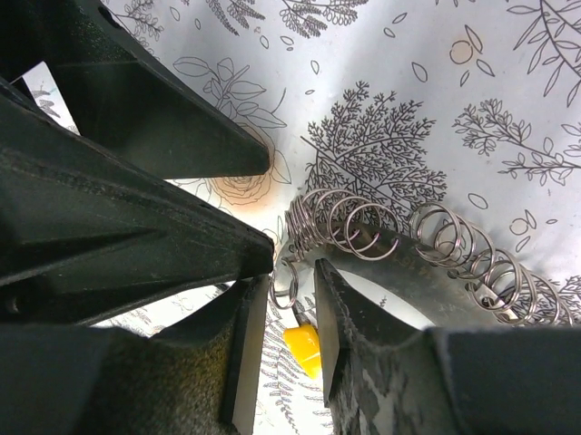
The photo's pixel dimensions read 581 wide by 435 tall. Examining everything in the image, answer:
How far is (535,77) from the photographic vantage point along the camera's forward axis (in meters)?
0.113

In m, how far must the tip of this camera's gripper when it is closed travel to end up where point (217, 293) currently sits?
0.063

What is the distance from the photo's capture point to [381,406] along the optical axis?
4.8 centimetres

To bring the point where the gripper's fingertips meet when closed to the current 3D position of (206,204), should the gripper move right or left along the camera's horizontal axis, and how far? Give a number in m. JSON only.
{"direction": "left", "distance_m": 0.024}

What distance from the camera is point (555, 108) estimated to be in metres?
0.113

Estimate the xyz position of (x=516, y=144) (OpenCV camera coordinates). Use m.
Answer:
(0.076, -0.026, 0.120)

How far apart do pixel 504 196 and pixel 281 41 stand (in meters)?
0.104

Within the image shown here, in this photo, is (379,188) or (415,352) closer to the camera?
(415,352)

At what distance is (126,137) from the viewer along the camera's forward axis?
143 mm

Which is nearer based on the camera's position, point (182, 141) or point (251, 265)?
point (251, 265)

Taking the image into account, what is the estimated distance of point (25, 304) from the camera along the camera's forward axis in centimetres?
9.7

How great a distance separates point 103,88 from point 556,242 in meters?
0.172

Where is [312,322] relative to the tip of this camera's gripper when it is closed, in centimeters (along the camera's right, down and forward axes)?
(1.0, 3.0, 2.3)

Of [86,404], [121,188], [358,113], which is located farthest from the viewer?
[358,113]

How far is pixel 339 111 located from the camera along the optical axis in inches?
5.55

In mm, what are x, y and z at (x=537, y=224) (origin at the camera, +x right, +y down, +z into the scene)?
(86, 1, 123)

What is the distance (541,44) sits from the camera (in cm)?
11.0

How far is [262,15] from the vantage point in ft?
0.469

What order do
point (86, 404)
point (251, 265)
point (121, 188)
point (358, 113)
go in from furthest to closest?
point (358, 113), point (251, 265), point (121, 188), point (86, 404)

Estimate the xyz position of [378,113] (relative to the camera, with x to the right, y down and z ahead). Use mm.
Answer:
(32, -41, 135)

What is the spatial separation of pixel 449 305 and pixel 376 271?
1.23 inches

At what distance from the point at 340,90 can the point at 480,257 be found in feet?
0.274

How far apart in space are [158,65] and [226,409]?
12.1 centimetres

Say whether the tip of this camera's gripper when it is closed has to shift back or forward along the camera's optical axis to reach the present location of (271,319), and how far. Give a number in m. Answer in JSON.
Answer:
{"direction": "forward", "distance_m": 0.033}

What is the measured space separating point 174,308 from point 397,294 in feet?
0.429

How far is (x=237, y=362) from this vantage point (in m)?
0.064

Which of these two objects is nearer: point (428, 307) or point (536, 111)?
point (536, 111)
